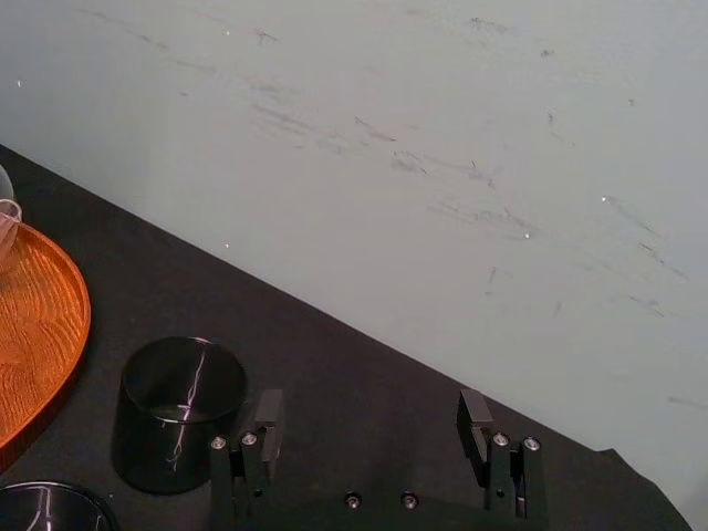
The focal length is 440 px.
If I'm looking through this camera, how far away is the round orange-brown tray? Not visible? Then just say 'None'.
30.2cm
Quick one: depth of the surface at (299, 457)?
28.8cm
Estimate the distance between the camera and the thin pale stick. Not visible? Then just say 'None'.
None
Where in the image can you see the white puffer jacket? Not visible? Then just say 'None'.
None
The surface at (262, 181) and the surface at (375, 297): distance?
16.0cm
